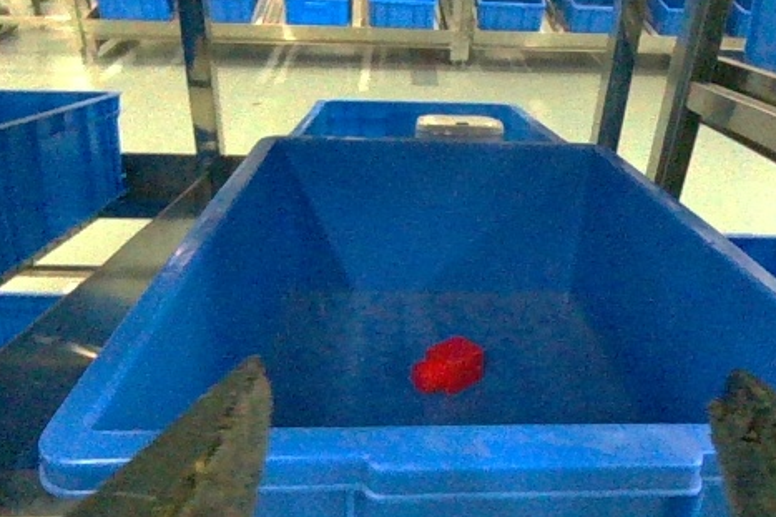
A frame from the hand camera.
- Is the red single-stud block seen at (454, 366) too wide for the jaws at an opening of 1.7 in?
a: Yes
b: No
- a
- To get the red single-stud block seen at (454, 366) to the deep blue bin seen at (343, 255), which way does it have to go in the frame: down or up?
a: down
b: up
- b
